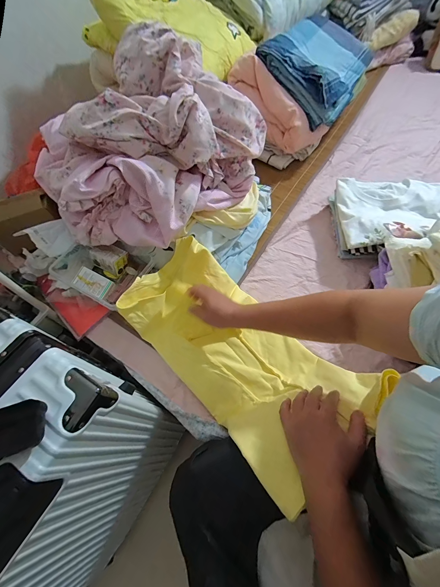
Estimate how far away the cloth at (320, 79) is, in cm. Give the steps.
Endpoints: (265, 40), (329, 126)
True size ~ 32.9 cm
Size in the image = sqrt((329 - 265)**2 + (126 - 40)**2) = 107 px
Focal length ~ 250 px
Depth = focal length * true size / size in the image = 250 * 32.9 / 107 = 76.9 cm
